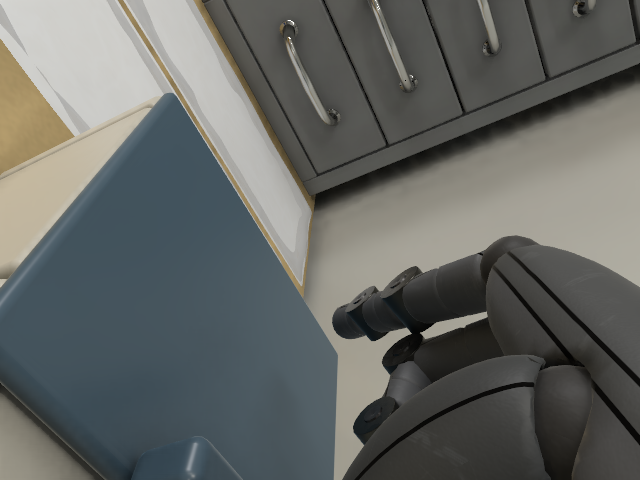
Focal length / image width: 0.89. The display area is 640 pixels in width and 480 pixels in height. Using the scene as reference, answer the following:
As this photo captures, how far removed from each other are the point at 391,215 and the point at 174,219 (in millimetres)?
501

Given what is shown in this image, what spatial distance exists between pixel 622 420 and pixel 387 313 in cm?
9.2

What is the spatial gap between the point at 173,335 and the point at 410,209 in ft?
1.71

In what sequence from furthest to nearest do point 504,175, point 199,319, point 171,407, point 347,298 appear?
point 504,175 > point 347,298 > point 199,319 > point 171,407

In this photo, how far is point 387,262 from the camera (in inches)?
23.34

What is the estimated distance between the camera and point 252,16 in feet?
2.02

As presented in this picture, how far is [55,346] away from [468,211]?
1.735 ft

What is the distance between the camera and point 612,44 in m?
0.61

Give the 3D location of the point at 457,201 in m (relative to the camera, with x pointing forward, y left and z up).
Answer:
(0.625, -0.151, 0.042)

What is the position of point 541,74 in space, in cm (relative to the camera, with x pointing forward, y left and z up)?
(63.4, -24.6, 18.4)

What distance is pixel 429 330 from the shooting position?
48.5 centimetres

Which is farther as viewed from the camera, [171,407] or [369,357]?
[369,357]

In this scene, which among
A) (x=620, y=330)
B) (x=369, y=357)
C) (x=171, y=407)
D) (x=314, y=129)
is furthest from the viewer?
(x=314, y=129)

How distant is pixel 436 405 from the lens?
8.1 centimetres

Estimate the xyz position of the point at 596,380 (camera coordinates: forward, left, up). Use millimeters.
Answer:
(72, -35, -18)

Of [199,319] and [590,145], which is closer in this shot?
[199,319]

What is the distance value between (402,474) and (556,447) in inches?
0.82

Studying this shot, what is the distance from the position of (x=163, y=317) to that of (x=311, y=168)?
22.27 inches

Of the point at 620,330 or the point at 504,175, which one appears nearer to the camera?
the point at 620,330

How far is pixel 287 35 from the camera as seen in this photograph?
1.968 feet

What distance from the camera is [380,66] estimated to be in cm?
63.8

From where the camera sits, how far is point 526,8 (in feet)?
1.97

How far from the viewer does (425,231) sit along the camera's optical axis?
0.61 m
